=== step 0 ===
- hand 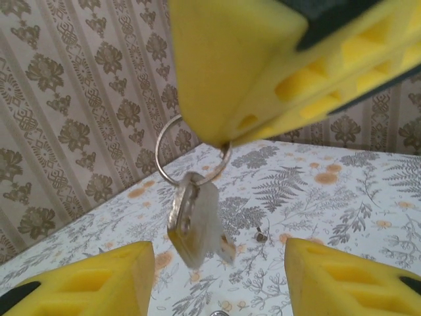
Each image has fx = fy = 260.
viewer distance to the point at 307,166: 21.2 inches.
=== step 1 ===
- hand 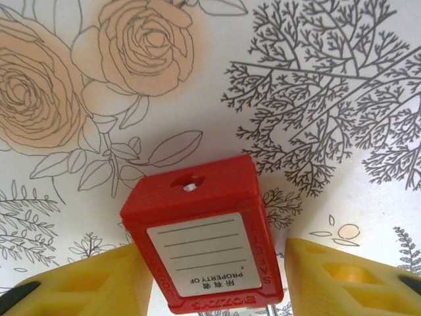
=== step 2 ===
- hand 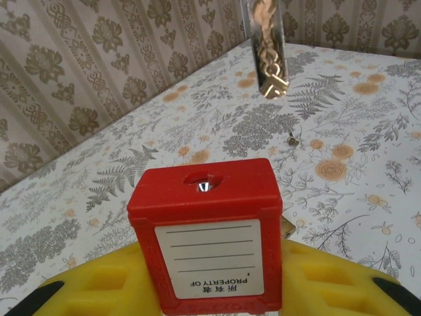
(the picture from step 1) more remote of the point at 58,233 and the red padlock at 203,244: The point at 58,233.
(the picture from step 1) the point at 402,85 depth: 2.7 inches.
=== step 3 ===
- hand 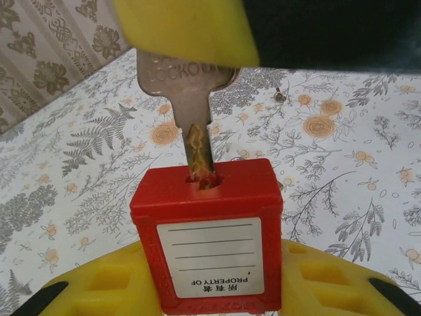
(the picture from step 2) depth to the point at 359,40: 23.8 inches.
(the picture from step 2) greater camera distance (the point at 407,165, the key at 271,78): The point at 407,165.
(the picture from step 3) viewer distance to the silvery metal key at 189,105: 2.5 inches.
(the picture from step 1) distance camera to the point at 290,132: 3.0 inches.
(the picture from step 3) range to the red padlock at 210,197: 2.5 inches.
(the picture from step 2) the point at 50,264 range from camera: 13.7 inches.
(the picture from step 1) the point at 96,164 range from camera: 3.4 inches.
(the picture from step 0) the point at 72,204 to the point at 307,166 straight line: 20.7 inches.
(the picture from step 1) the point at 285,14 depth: 2.5 inches.
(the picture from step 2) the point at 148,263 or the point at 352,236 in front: The point at 148,263.
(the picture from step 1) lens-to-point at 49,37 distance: 2.7 inches.
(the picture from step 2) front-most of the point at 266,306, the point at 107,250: The point at 266,306.
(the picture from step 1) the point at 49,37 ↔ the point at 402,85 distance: 3.8 inches.
